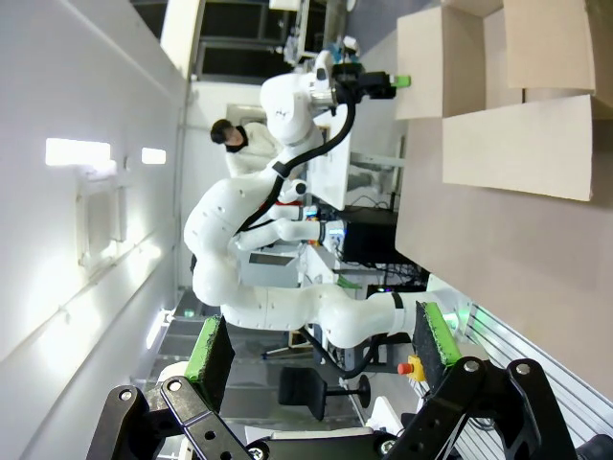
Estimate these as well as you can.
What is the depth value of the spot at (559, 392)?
Maybe 424mm.
